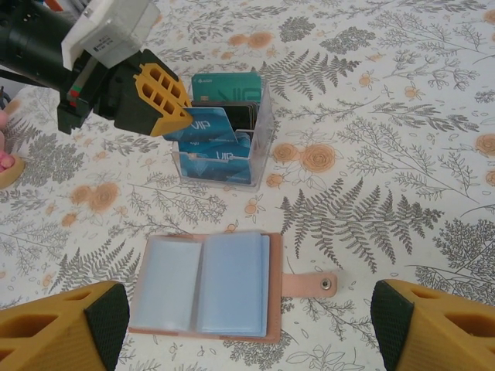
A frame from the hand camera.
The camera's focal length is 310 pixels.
<question>Along the gripper's pointing direction, would the open card holder located at [205, 294] lie beyond a 3.3 in advance? Write 1 for yes and 0 for no.</question>
<answer>1</answer>
<question>Side of the open card holder located at [205, 294] with respect to the end effector: left or right?</question>
<answer>left</answer>
